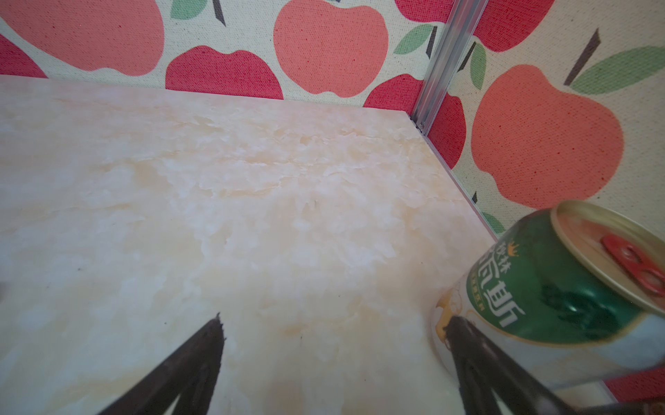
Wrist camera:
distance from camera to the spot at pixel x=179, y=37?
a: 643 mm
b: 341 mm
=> b
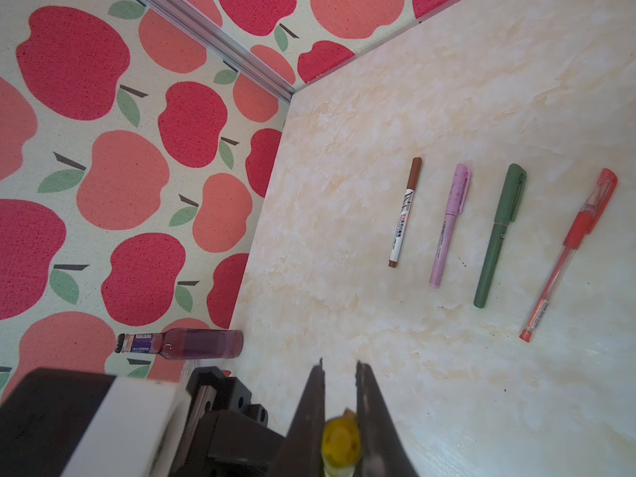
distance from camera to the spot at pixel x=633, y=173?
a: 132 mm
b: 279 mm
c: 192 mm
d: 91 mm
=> c
